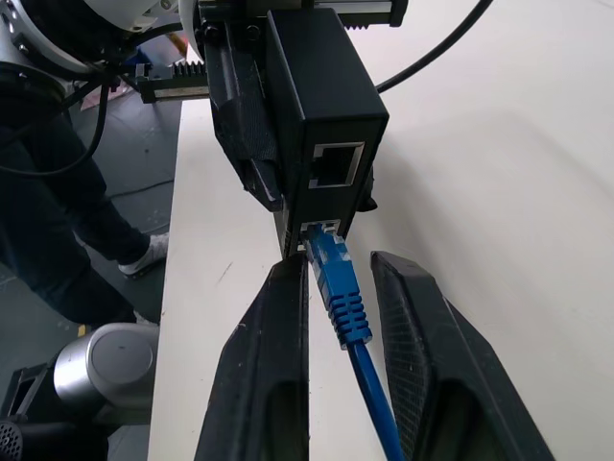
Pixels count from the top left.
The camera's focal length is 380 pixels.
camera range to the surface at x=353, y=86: 3.4 inches.
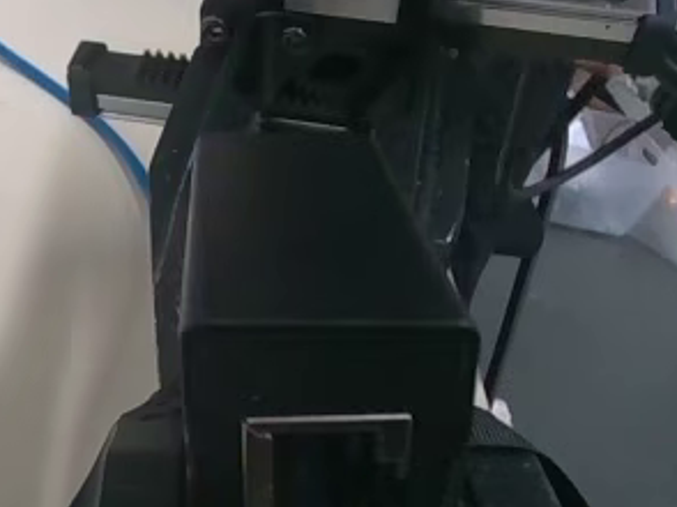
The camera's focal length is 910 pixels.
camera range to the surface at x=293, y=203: 3.4 inches.
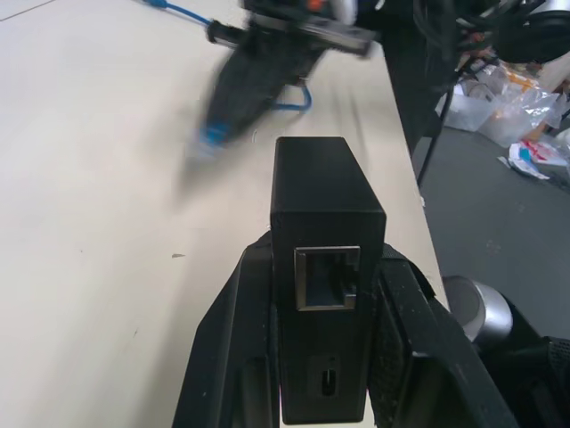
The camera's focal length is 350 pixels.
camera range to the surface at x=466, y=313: 14.9 inches.
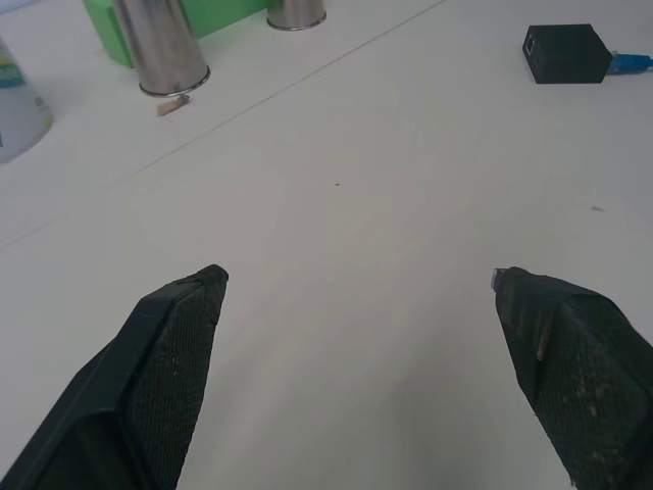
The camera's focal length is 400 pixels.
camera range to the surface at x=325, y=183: 9.5 inches.
